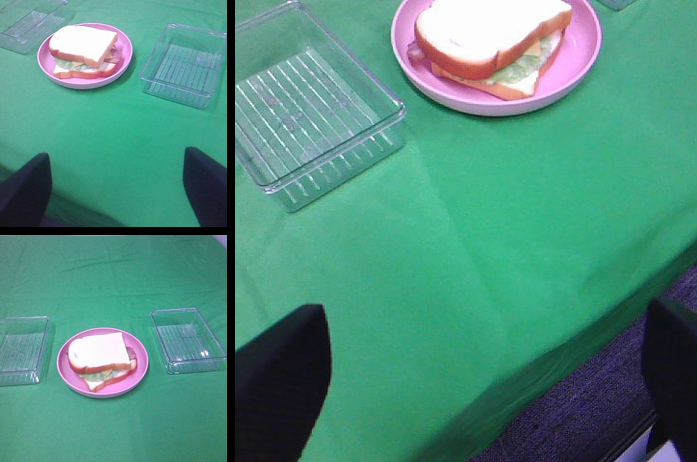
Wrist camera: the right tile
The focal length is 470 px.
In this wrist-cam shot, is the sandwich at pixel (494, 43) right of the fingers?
Yes

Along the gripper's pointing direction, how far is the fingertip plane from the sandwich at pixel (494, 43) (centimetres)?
36 cm

